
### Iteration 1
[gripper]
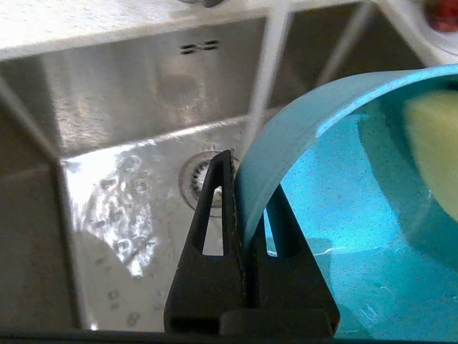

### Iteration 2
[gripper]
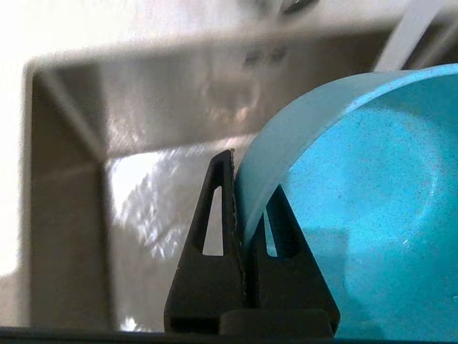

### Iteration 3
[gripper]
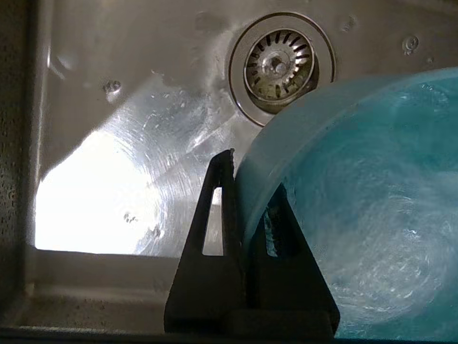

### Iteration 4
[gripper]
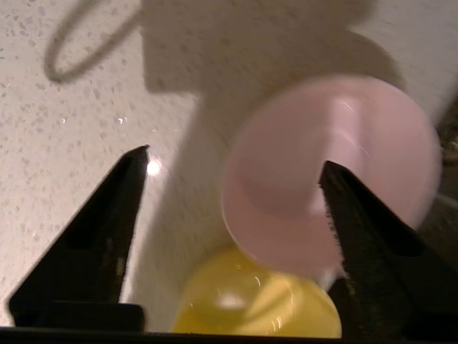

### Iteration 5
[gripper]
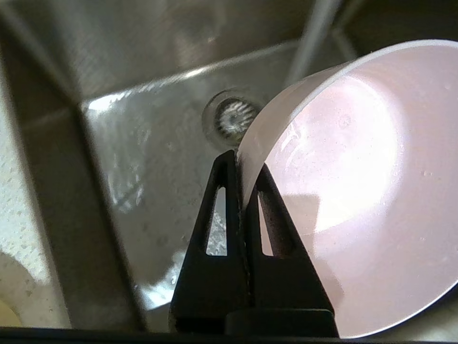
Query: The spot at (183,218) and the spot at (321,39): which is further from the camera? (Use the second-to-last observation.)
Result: spot at (183,218)
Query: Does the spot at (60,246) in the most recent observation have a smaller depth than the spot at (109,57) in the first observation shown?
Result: Yes.
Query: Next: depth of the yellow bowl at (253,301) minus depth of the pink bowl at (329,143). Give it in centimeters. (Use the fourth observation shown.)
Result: 3.7
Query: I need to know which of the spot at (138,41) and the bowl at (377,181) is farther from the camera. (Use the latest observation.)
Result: spot at (138,41)
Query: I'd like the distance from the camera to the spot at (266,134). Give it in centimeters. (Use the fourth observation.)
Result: 21.1
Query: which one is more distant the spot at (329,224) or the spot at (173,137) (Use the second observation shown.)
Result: spot at (173,137)
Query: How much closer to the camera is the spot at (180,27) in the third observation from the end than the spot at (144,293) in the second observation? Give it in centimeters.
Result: 11.7
